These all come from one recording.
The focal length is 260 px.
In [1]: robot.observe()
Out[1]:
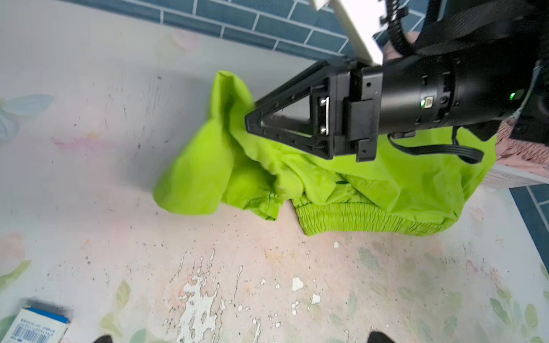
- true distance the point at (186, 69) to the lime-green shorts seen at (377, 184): 38.3 centimetres
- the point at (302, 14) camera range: 57.4 centimetres
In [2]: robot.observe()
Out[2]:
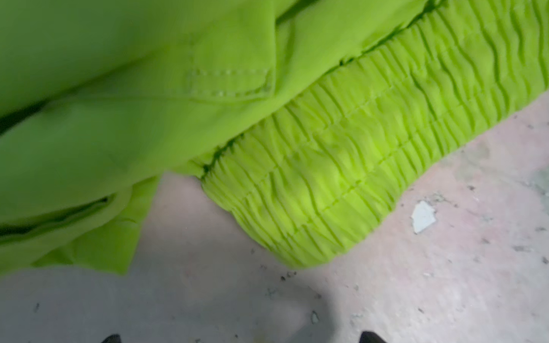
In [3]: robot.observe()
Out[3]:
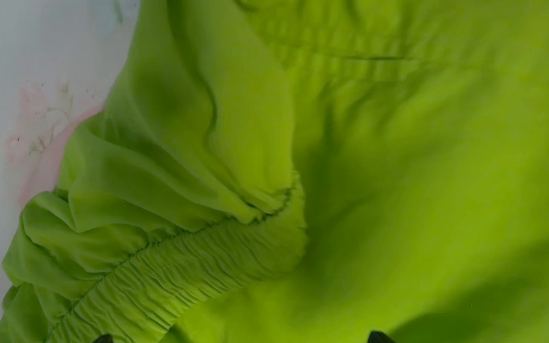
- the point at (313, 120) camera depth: 13.1 centimetres
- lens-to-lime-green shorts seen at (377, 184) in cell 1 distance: 42.3 centimetres
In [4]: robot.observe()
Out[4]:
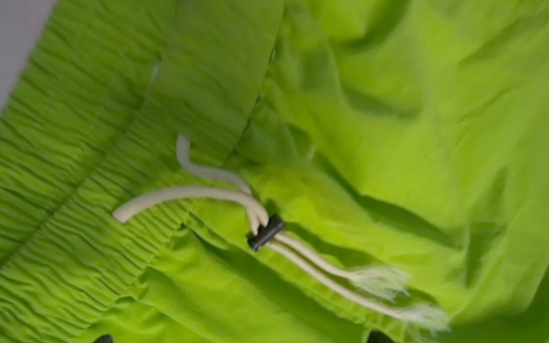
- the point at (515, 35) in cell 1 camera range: 18.1 centimetres
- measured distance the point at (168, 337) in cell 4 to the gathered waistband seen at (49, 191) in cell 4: 9.5 centimetres
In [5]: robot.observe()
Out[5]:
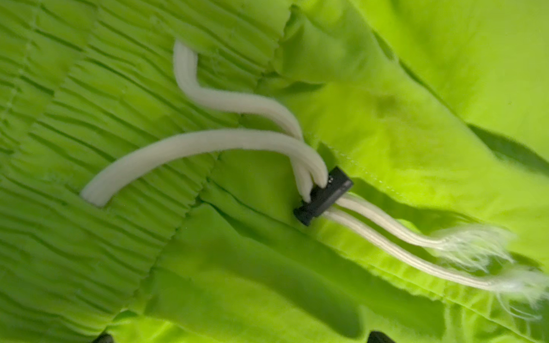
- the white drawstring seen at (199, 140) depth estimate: 8.0 centimetres
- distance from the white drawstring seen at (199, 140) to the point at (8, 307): 7.7 centimetres
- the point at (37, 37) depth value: 6.6 centimetres
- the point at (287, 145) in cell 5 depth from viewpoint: 9.0 centimetres
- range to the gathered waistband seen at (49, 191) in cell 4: 10.8 centimetres
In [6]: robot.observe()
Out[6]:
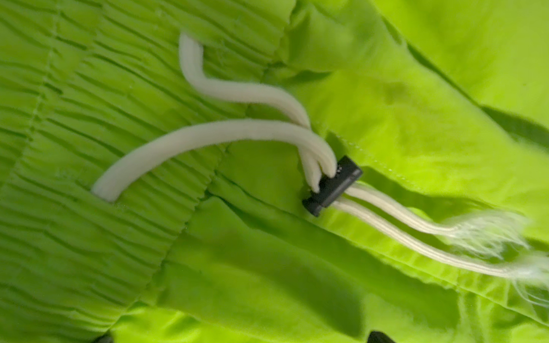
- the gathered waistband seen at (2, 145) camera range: 6.5 centimetres
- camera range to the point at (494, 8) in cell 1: 16.8 centimetres
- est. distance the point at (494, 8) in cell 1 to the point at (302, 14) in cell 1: 46.6 centimetres
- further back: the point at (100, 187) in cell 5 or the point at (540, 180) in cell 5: the point at (540, 180) in cell 5
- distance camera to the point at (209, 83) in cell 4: 12.6 centimetres
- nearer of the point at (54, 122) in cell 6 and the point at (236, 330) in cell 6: the point at (54, 122) in cell 6
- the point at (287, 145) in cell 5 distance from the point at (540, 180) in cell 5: 14.8 centimetres
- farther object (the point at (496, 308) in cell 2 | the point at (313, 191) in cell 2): the point at (496, 308) in cell 2
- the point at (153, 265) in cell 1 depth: 31.0 centimetres
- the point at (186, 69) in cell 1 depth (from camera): 47.4 centimetres
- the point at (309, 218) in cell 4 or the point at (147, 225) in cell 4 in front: the point at (147, 225) in cell 4
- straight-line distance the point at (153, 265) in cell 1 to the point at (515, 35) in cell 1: 37.8 centimetres
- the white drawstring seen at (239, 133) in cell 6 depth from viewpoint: 8.3 centimetres
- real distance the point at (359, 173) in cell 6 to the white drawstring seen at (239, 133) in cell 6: 4.5 centimetres
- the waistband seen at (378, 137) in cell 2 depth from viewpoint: 9.7 centimetres
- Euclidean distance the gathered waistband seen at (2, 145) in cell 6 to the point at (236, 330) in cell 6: 9.5 centimetres
